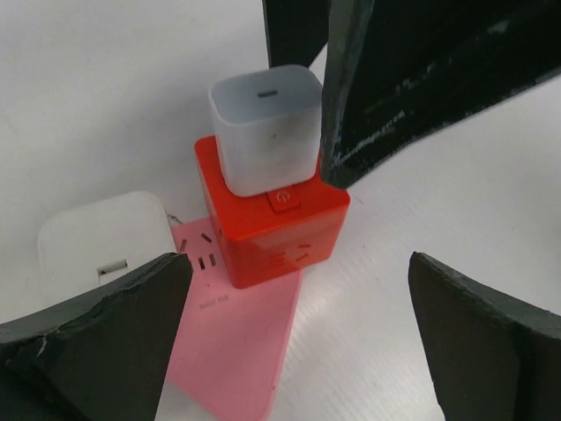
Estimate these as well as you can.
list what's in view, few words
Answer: two white rounded blocks, glossy red block, flat pink piece, black gripper parts
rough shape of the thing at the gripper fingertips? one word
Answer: Cube
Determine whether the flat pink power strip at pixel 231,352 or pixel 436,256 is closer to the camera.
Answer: The flat pink power strip at pixel 231,352.
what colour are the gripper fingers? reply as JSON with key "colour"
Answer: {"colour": "black"}
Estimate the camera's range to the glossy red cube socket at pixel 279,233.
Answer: 0.169 metres.
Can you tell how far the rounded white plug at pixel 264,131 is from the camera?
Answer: 0.144 metres.
